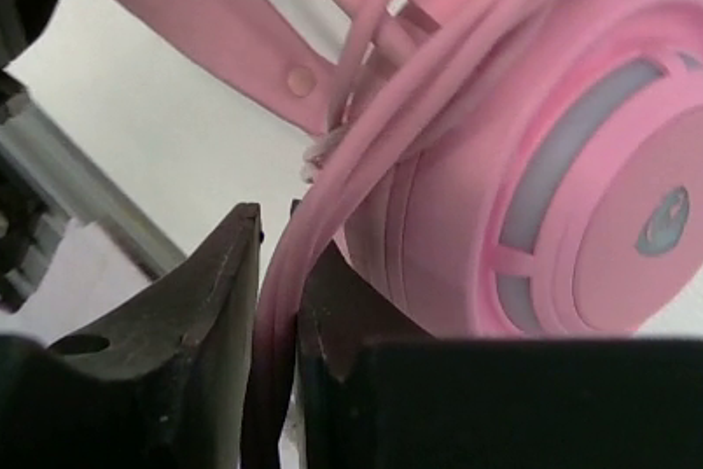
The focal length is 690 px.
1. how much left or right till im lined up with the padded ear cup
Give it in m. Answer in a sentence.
Lining my fingers up with the padded ear cup takes a sideways move of 0.060 m right.
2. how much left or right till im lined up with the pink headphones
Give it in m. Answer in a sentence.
Lining my fingers up with the pink headphones takes a sideways move of 0.050 m right.
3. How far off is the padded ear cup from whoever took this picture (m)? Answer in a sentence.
The z-distance from the camera to the padded ear cup is 0.136 m.
